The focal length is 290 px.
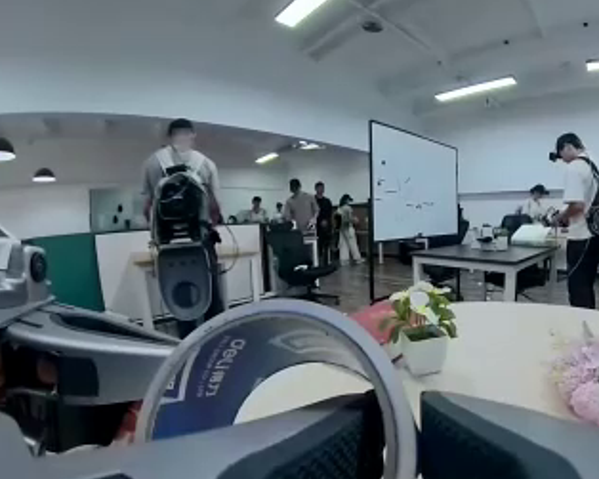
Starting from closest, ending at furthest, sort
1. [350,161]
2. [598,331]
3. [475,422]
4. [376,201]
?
[475,422] → [598,331] → [376,201] → [350,161]

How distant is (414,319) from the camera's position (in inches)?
16.36

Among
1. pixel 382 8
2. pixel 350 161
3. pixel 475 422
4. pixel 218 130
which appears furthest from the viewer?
pixel 350 161

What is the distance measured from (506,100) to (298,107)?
3.623 metres

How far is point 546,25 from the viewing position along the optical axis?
2274mm

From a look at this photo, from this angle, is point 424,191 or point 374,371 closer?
point 374,371

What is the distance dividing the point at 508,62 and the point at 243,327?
5.025 meters

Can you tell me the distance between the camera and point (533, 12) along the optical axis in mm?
2101

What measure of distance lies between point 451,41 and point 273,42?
2460 millimetres

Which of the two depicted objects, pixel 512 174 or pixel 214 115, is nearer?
pixel 214 115

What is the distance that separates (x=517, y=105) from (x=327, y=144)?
11.435 ft

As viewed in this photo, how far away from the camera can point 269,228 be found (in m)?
3.645

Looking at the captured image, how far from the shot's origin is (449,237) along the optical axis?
2.758 metres

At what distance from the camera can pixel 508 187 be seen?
161.98 inches

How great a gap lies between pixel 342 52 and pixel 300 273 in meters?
3.236

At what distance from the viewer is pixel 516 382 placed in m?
0.333

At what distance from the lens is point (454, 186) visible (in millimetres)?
2610

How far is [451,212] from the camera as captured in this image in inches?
101.45

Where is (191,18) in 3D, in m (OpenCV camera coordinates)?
(-1.488, -2.649, 3.223)

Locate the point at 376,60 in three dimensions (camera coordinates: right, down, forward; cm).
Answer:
(102.6, -280.1, 400.1)

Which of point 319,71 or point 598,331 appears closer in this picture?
point 598,331

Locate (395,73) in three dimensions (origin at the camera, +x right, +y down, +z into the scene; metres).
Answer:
(1.440, -2.817, 4.300)

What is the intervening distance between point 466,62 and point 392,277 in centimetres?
370.3
